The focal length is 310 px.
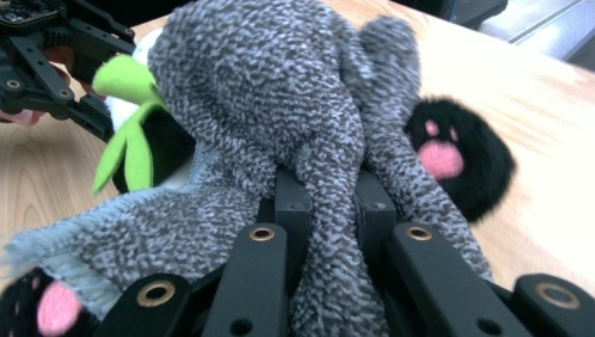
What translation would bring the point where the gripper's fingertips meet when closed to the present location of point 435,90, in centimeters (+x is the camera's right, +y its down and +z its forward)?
(12.4, -8.1, 17.8)

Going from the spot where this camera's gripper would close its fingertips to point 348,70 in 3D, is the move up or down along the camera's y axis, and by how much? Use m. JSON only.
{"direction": "up", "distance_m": 0.038}

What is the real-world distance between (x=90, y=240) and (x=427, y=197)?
97mm

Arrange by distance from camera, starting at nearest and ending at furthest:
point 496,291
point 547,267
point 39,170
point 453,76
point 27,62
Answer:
point 496,291
point 547,267
point 27,62
point 39,170
point 453,76

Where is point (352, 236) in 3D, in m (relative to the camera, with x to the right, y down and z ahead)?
(0.014, 0.018, 0.079)

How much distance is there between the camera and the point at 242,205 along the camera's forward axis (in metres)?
0.096

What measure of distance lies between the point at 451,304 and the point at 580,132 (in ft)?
0.924

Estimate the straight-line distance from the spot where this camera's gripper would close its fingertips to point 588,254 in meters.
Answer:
0.183

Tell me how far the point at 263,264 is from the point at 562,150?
10.73 inches

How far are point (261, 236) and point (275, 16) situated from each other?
6.3cm

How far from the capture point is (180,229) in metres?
0.089

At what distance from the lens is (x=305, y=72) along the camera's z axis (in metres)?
0.086

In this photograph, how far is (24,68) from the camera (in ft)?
0.711

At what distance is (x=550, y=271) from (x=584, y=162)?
10.3 centimetres

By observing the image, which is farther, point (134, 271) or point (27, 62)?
point (27, 62)

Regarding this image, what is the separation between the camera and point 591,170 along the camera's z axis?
21.8cm

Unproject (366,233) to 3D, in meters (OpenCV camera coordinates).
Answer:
(0.018, 0.017, 0.077)

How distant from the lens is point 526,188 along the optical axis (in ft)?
0.696

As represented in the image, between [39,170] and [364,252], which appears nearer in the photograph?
[364,252]

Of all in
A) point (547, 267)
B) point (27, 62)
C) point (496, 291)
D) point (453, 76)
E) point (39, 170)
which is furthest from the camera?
point (453, 76)

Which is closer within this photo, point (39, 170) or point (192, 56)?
point (192, 56)

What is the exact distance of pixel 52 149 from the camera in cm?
27.8

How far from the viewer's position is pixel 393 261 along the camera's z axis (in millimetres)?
71

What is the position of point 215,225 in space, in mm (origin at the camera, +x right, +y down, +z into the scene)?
(-24, 17, 90)

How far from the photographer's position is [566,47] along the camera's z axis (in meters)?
1.444

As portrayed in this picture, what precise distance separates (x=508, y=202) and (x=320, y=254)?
190 millimetres

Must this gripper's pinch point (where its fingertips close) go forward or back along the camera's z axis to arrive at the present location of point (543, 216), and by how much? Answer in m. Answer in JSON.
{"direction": "forward", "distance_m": 0.085}
